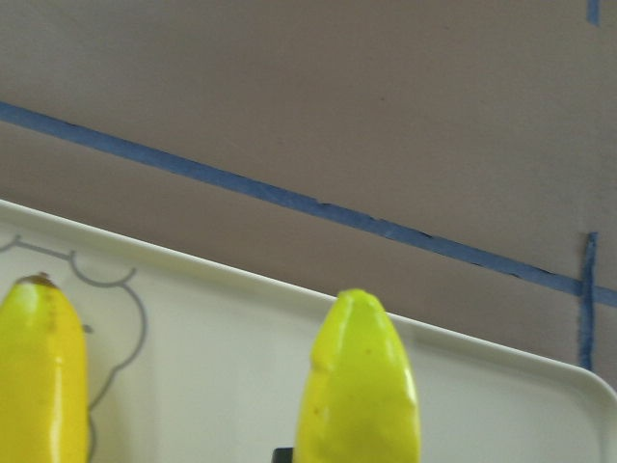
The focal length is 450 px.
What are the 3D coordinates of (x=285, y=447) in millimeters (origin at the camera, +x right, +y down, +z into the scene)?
(-11, 98, 207)

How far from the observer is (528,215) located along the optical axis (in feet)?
0.889

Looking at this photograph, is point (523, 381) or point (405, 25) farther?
point (405, 25)

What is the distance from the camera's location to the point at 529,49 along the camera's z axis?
0.309m

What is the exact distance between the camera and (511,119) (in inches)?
11.39

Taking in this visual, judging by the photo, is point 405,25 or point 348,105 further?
point 405,25

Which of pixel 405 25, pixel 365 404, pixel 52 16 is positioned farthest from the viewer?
pixel 405 25

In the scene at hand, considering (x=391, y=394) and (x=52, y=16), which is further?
(x=52, y=16)

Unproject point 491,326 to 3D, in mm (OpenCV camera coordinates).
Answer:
(100, 51, 246)

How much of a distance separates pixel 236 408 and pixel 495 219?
0.587 ft

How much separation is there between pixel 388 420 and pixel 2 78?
0.251 metres

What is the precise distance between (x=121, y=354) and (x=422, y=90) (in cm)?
22.8

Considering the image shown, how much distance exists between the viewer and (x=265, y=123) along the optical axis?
0.838 ft

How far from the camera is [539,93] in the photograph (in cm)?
29.9

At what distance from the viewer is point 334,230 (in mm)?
245

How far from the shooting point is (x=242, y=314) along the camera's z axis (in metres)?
0.222

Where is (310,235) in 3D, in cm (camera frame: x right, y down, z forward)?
(0.1, 0.1, 24.2)

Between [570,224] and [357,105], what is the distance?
0.149 meters

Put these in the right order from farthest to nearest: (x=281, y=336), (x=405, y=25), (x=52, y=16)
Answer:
(x=405, y=25) > (x=52, y=16) > (x=281, y=336)

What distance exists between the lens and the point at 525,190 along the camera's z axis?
27.6 centimetres

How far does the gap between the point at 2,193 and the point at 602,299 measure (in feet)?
1.086

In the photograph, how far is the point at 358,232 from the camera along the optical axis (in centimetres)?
24.7

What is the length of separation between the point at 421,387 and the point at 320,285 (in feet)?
0.239
